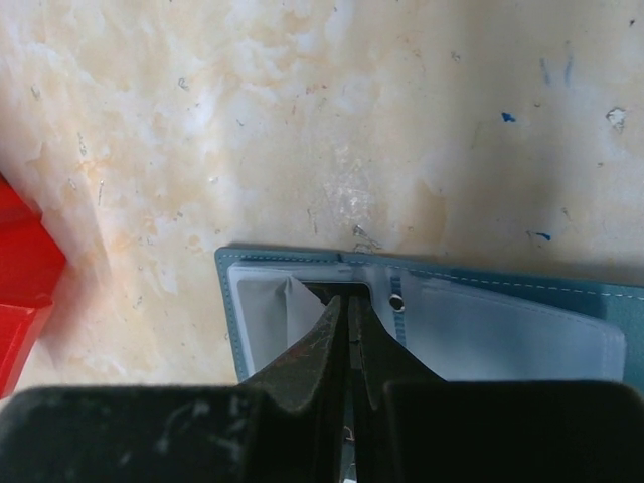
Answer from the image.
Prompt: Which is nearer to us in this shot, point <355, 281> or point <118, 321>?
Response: Point <355, 281>

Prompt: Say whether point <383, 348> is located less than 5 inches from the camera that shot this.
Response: Yes

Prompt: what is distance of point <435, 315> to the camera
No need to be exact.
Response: 6 inches

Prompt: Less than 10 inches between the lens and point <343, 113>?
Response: Yes

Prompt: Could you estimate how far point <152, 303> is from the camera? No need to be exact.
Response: 9 inches

